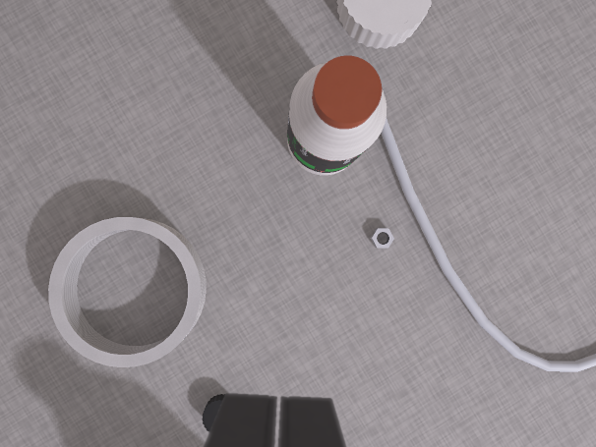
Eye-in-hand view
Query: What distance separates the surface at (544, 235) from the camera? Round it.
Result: 14 inches.
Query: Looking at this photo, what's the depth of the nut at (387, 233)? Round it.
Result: 13 inches.
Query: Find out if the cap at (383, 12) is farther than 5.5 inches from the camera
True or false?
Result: True.
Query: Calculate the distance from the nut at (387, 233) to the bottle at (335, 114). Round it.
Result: 5 inches.
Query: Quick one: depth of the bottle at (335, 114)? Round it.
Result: 9 inches.
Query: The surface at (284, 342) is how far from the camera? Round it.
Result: 13 inches.
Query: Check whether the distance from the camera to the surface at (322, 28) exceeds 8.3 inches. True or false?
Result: True.
